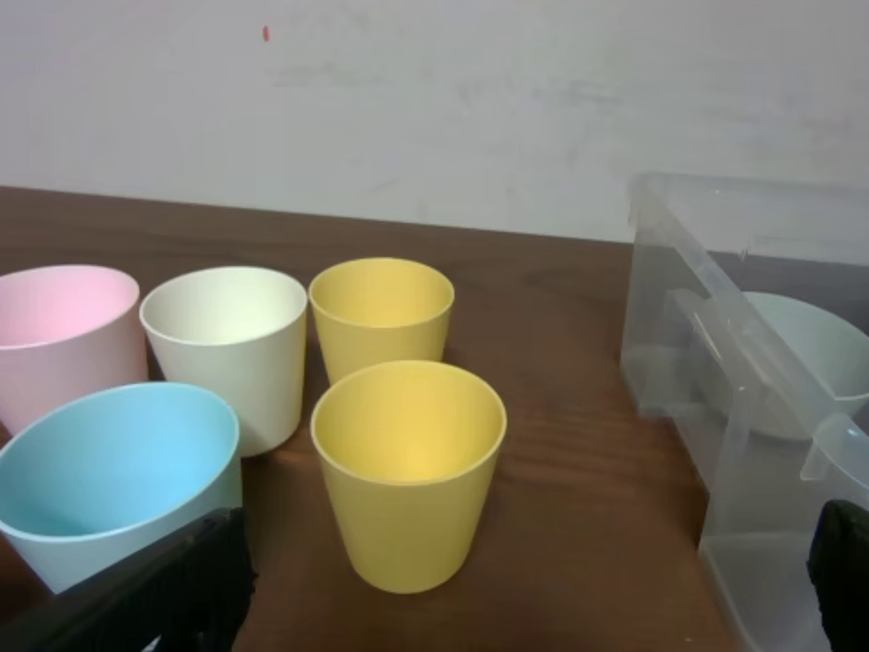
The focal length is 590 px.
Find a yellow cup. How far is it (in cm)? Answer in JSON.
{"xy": [410, 419], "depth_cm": 27.3}
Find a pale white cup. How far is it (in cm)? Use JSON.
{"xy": [223, 314], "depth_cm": 32.5}
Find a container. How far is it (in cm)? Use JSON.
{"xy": [824, 245], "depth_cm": 40.2}
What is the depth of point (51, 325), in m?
0.304
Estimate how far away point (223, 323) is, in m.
0.326
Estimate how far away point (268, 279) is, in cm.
32.0
